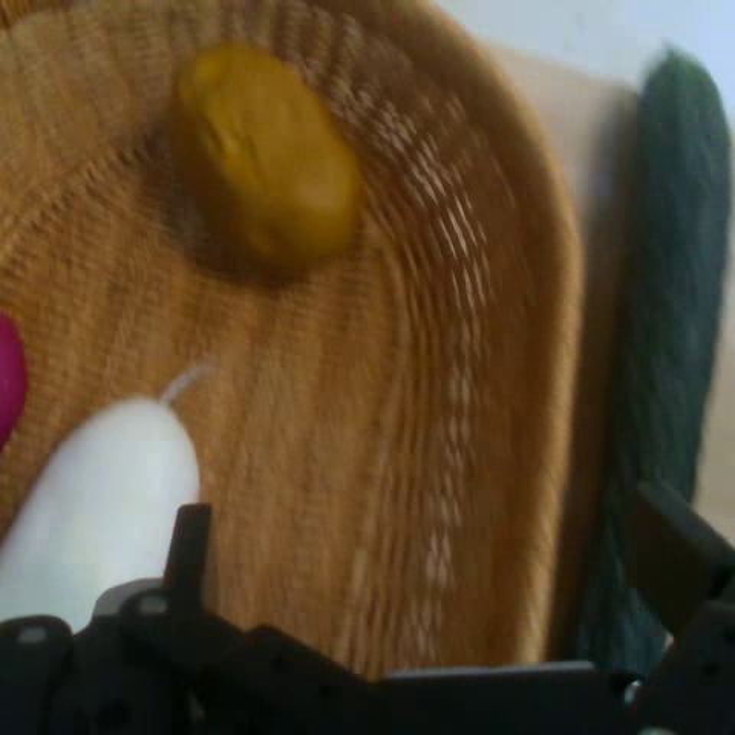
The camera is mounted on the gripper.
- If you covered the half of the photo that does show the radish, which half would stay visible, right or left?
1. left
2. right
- 2.
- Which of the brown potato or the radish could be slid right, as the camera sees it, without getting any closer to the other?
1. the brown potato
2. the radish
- 1.
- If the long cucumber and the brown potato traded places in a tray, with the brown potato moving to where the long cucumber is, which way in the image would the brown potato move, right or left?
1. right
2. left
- 1.
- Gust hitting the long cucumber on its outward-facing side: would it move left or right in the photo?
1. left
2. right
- 1.
